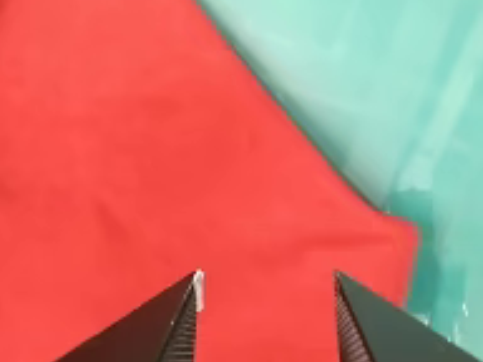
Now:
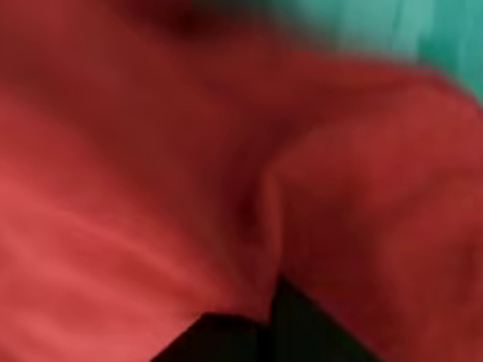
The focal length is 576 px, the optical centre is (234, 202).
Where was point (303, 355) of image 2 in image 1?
on the gripper
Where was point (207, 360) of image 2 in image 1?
on the gripper
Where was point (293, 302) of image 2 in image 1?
on the gripper
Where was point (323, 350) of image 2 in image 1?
on the gripper
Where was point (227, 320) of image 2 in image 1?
on the gripper
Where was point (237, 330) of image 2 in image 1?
on the gripper
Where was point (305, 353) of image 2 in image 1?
on the gripper
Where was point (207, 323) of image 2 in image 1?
on the gripper
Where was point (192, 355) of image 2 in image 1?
on the gripper
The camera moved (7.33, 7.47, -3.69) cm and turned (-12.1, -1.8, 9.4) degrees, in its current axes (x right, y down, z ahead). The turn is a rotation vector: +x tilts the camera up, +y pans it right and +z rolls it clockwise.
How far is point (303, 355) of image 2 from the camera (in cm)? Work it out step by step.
Match in image 1: it moves with the camera, so can't triangulate
Depth ≈ 11.3 cm
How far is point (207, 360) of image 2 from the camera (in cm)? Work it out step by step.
Match in image 1: it moves with the camera, so can't triangulate
Depth ≈ 11.1 cm
